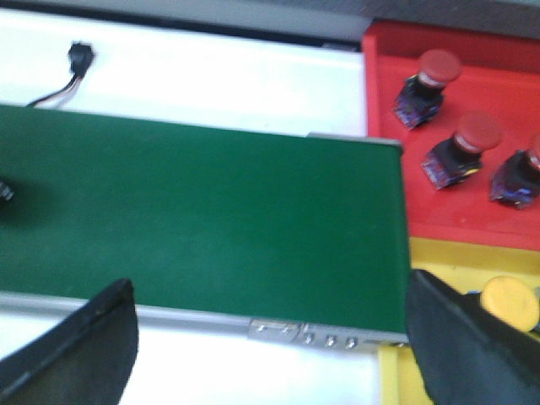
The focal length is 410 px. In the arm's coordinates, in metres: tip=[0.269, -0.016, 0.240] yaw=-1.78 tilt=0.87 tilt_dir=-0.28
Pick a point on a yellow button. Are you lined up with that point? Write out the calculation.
Yellow button: pixel (507, 299)
Going straight down, the gripper lands at: (252, 383)
Offset right in the picture: about 0.167 m
Offset up in the picture: about 0.044 m
Picture right, in the arm's axes = (cos(yaw), sin(yaw)) = (cos(-1.78), sin(-1.78)) = (-0.208, -0.978)
Picture up, in the arm's axes = (-sin(yaw), cos(yaw)) = (0.978, -0.208)
Move = offset right * picture right + offset up * picture up = 0.167 * (-0.208, -0.978) + 0.044 * (0.978, -0.208) = (0.008, -0.172) m
Target = tip + move = (0.269, -0.016) + (0.008, -0.172) = (0.277, -0.188) m
Length of the move = sqrt(0.008^2 + (-0.172)^2) = 0.172 m
Lined up (within 0.02 m)? 0.172 >= 0.02, so no
